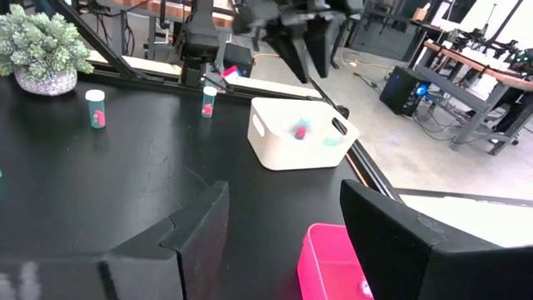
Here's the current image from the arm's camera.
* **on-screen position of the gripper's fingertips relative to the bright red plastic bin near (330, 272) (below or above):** above
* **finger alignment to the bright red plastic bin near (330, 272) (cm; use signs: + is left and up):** -7, -22
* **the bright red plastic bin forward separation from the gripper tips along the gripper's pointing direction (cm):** 18
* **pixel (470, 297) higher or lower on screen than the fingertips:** lower
